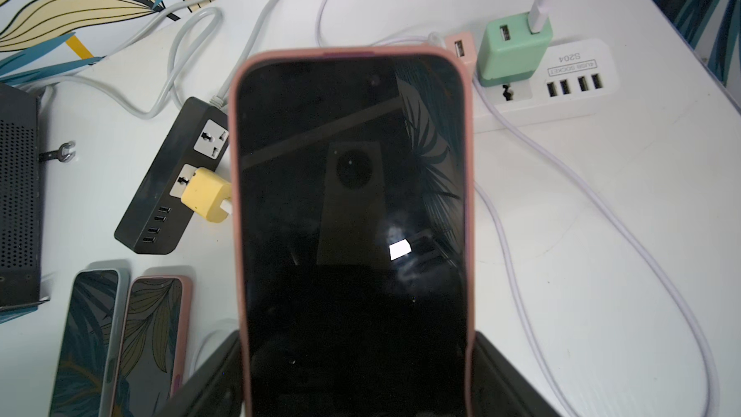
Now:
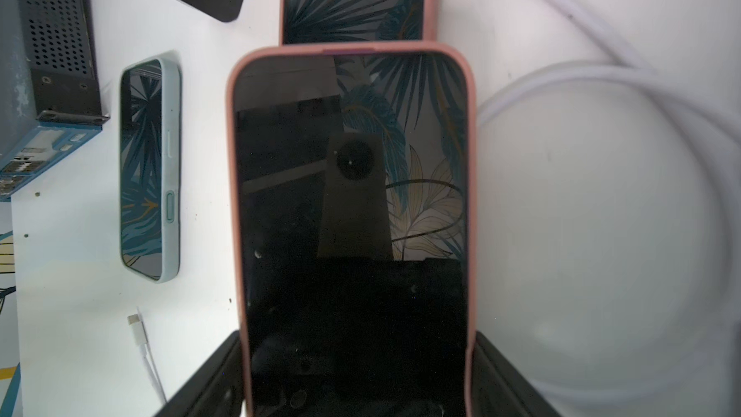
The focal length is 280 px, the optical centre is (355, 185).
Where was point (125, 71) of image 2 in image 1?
[80, 273]
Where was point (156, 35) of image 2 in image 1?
[110, 247]
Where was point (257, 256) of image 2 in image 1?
moved
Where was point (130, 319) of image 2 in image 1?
out of view
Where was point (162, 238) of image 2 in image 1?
[101, 396]
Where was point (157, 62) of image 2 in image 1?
[114, 273]
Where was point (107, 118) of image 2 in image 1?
[45, 301]
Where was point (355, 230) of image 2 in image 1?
moved
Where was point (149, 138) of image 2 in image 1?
[99, 321]
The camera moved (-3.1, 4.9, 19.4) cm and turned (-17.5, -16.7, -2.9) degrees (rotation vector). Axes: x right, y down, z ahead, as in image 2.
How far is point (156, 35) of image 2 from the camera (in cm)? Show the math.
Match in image 1: (110, 247)
Lens distortion: small, but non-square pixels can throw off triangulation
Estimated depth ≈ 21.5 cm
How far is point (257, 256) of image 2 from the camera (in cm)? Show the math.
Match in image 1: it moved, so can't triangulate
Estimated depth ≈ 8.2 cm
